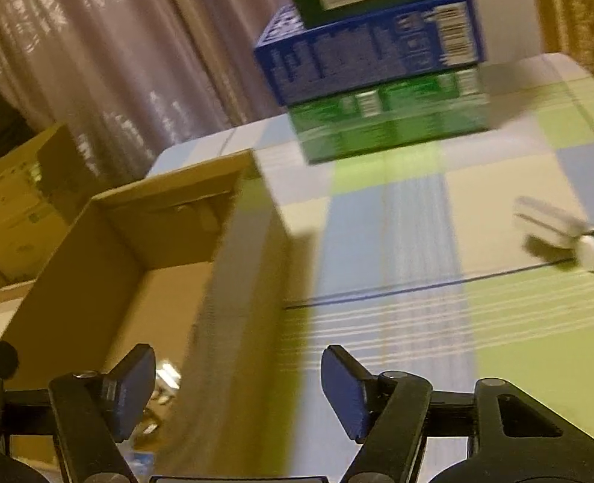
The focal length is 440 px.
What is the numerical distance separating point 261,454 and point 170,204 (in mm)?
289

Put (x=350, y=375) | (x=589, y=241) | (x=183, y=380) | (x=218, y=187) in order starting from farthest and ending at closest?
(x=218, y=187) > (x=589, y=241) > (x=183, y=380) > (x=350, y=375)

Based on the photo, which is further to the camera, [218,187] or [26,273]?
[26,273]

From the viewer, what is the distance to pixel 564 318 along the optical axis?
0.327 meters

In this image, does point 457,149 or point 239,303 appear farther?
point 457,149

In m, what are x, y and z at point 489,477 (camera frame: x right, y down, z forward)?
(0.030, 0.035, 0.058)

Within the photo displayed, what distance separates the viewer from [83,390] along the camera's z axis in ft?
0.278

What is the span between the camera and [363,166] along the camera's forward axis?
23.29 inches

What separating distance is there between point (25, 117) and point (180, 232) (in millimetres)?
1741

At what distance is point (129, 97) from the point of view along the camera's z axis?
1.666 meters

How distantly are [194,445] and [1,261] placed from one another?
4.476ft

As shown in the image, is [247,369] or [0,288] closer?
[247,369]

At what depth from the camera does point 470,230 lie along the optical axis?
44.2 centimetres

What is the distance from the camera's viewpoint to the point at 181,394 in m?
0.241

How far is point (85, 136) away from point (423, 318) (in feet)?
5.966

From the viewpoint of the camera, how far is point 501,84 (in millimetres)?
636

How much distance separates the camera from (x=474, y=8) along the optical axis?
0.447 meters

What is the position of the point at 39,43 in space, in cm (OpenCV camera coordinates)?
(-102.0, -82.1, 148.8)

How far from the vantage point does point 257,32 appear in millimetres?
1457

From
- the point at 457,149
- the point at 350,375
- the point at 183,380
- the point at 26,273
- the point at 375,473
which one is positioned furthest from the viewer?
the point at 26,273

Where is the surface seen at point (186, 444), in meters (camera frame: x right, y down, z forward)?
(-0.061, 0.116, 0.235)

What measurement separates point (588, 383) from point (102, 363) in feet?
1.562

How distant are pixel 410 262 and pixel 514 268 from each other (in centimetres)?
10.6
